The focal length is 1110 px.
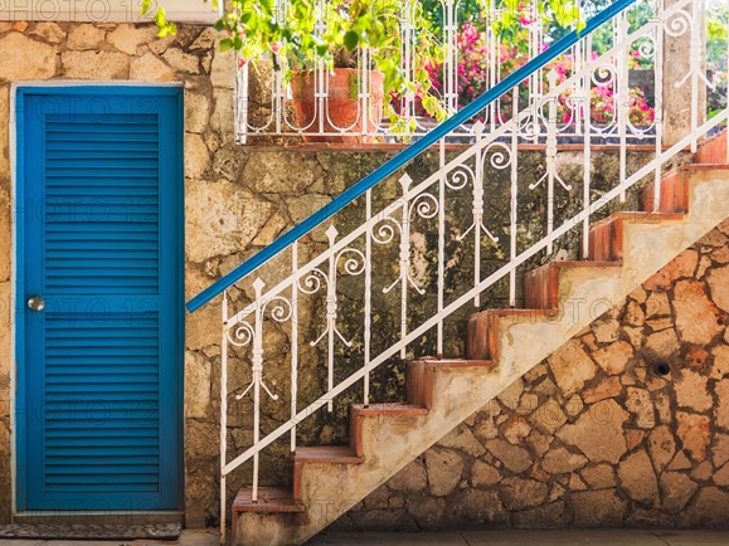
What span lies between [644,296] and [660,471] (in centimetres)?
100

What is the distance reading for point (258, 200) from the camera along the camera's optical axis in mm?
6190

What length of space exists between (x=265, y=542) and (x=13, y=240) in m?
2.20

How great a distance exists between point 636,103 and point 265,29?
16.9ft

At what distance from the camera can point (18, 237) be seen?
618 cm

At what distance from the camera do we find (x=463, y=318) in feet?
20.4

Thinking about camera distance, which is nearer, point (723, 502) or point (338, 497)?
point (338, 497)

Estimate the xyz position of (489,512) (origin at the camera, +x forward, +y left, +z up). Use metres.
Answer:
(6.28, -0.70, -1.36)

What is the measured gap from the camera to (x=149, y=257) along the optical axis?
6.25 m

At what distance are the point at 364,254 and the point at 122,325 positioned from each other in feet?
4.64

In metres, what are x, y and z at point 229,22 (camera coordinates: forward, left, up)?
(5.81, 0.70, 1.31)

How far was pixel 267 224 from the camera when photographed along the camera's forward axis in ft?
20.3

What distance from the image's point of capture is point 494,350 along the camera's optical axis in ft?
17.3

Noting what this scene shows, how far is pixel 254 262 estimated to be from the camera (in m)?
5.31

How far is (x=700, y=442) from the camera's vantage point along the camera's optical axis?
6.34 m

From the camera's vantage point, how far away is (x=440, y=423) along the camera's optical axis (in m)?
5.32

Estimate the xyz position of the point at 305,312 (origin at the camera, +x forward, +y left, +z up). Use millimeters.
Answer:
(6174, 329, -221)

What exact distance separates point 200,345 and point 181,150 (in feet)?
3.64

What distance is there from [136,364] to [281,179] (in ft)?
4.33
